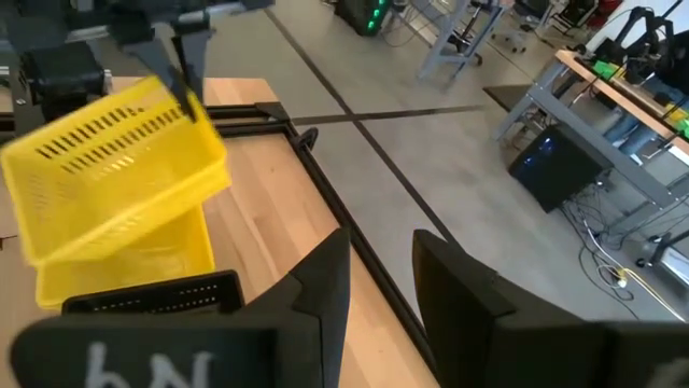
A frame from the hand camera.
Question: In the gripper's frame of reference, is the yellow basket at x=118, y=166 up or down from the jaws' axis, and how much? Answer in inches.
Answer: 1.6 in down.

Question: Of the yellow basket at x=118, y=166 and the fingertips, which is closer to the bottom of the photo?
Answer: The fingertips.

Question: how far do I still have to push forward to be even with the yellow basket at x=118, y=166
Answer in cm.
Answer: Around 22.2 cm.

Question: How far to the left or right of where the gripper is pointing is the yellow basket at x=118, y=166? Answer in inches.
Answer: 9.0 in left.

